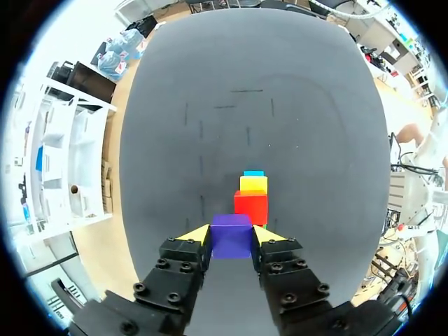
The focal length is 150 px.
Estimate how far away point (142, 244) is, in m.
0.27
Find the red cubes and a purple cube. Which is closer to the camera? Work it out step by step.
Red cubes: at (250, 206), depth ≈ 13.1 cm
Purple cube: at (231, 236), depth ≈ 10.3 cm
Compare the depths: 10.3 < 13.1
Answer: purple cube
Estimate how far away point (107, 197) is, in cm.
104.6
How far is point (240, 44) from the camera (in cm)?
24.8
